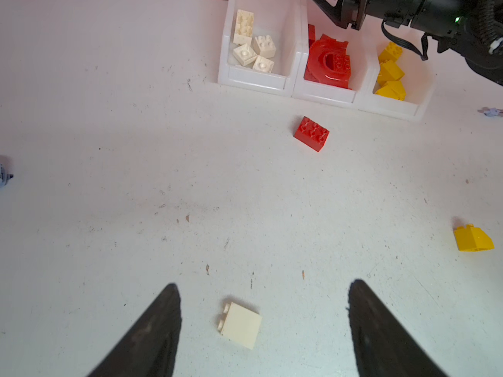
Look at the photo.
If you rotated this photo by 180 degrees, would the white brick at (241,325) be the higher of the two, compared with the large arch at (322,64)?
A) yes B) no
A
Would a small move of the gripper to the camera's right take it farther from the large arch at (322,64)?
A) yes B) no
B
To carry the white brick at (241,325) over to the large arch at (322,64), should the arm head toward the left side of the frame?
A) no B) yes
A
